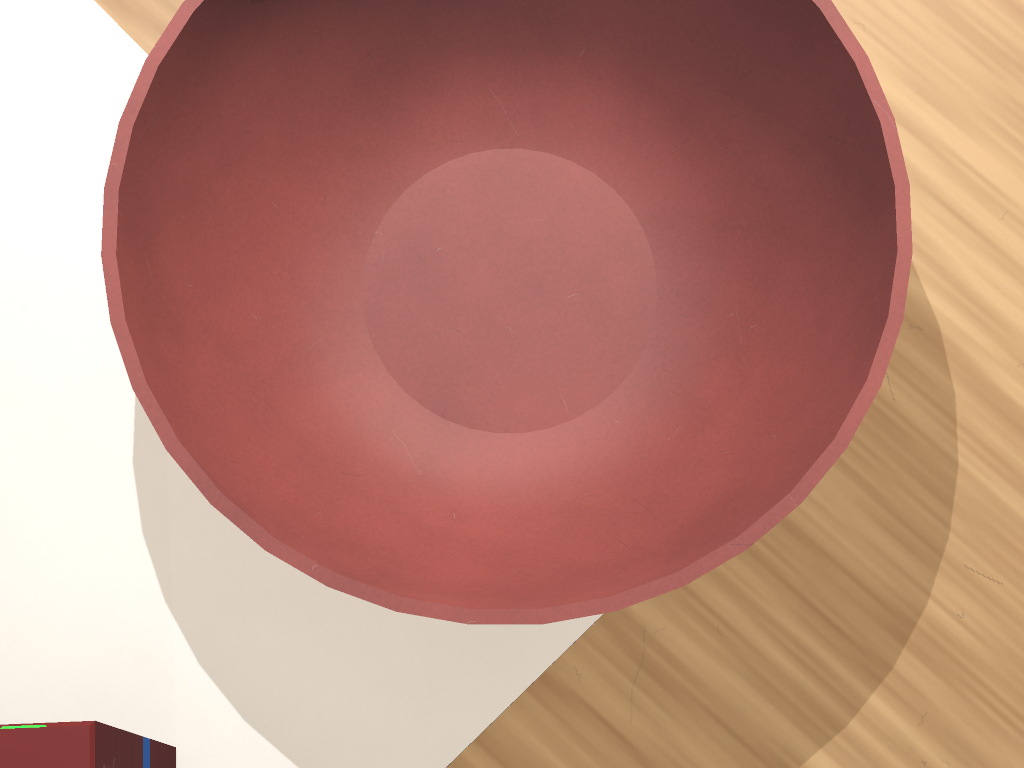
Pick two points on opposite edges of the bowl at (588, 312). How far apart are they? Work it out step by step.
Actual span: about 15.7 cm
Opposite edges: (109, 312), (903, 312)
Span in the image = 903 - 109 = 794 px
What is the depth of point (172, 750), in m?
0.456
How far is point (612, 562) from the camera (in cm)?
43.5
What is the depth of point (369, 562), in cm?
43.0
